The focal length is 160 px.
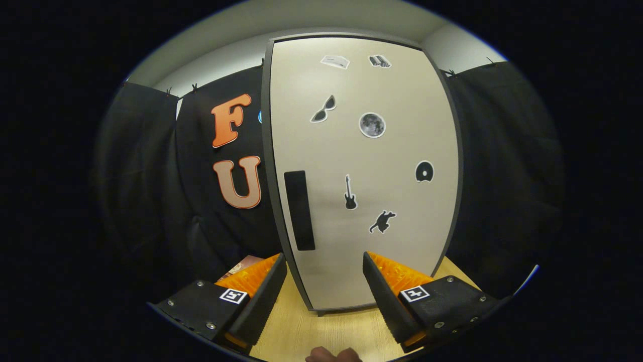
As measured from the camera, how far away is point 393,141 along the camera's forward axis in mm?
240

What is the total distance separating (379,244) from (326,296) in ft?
0.71

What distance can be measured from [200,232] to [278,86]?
1.03 m

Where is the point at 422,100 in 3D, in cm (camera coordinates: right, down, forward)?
(17.7, -18.3, 22.3)

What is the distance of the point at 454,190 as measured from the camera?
26.4 centimetres

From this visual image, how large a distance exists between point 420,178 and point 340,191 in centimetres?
14.5

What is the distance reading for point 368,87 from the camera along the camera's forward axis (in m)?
0.22

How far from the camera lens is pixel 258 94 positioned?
663 mm

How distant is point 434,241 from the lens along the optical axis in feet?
0.96

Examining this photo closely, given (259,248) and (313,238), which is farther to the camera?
(259,248)

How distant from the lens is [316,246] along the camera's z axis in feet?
0.92

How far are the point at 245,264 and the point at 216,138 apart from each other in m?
0.75

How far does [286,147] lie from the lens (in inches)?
9.40

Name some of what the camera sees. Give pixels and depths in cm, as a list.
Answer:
- shoe cabinet (361, 166): 24.9 cm
- dark handle (300, 210): 26.1 cm

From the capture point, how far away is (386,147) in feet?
0.80

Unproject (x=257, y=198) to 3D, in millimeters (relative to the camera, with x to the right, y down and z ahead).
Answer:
(-335, 63, 749)

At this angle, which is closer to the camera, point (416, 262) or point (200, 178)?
point (416, 262)
